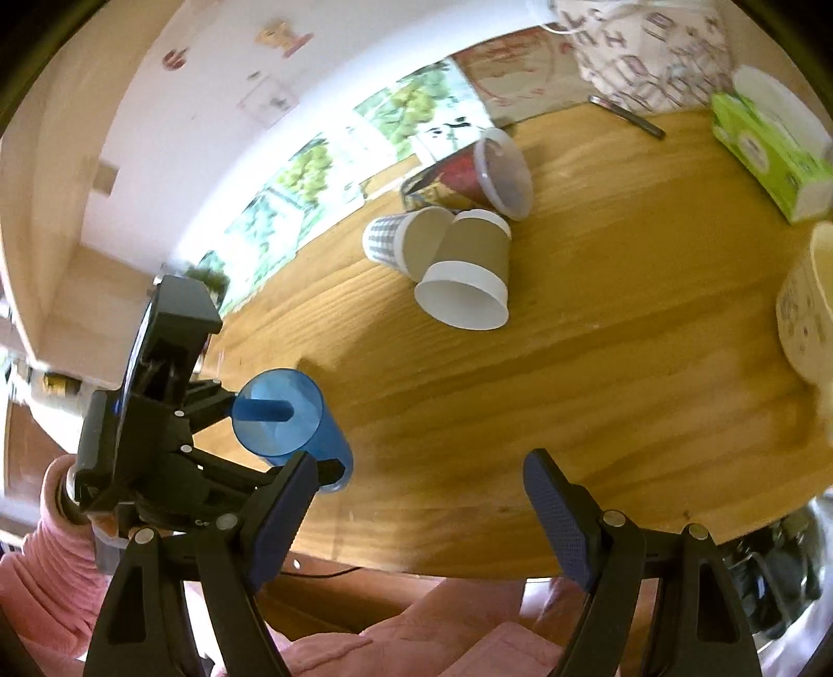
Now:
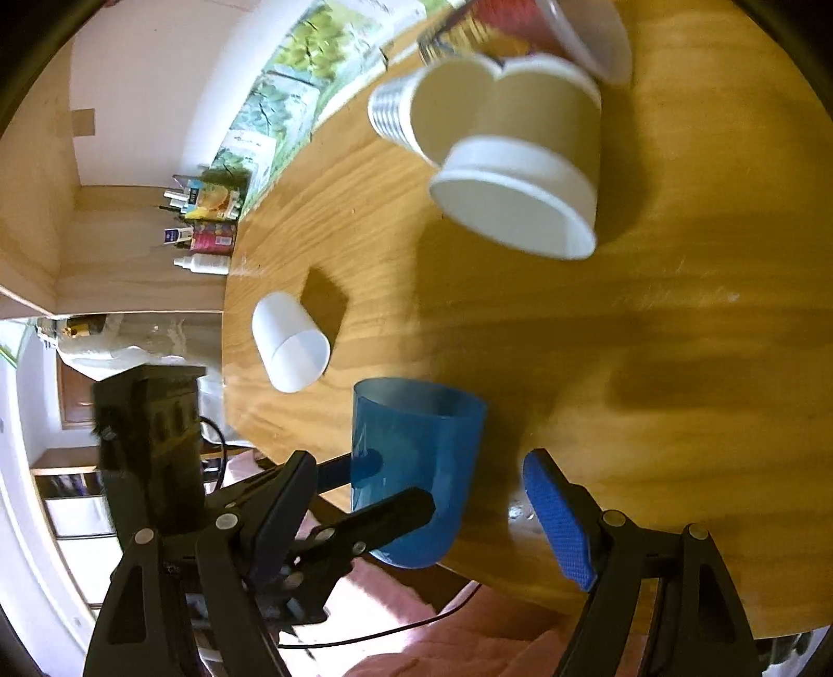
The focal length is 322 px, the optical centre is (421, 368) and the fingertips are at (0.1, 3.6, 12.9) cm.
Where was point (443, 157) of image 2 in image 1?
[420, 273]
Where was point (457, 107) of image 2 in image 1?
[430, 241]
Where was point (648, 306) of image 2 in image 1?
[547, 344]
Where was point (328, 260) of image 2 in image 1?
[316, 353]
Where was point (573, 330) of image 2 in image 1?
[501, 369]
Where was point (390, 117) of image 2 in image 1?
[385, 245]
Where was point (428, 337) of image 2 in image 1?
[404, 396]
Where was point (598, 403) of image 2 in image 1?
[522, 409]
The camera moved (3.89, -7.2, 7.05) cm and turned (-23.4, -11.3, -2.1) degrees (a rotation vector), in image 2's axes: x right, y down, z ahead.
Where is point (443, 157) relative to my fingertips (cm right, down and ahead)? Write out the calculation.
Match in image 1: (420, 273)
Lens distortion: too large to triangulate
Estimated depth ≈ 13.8 cm
Right of the camera ≈ 1.1 cm
Down from the camera ≈ -10.8 cm
From the fingertips = (right, down, depth) − fingertips = (1.1, -10.8, 13.8) − (0.1, 3.6, 12.9) = (1.0, -14.4, 0.9) cm
If I closed now, would that point be between the fingertips? no
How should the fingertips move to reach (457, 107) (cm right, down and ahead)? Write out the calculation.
Match in image 1: (430, 241)
Lens distortion: too large to triangulate
Estimated depth ≈ 11.9 cm
Right of the camera ≈ 1.8 cm
Down from the camera ≈ -12.9 cm
From the fingertips = (right, down, depth) − fingertips = (1.8, -12.9, 11.9) − (0.1, 3.6, 12.9) = (1.7, -16.5, -1.0) cm
If I closed now, would that point be between the fingertips? no
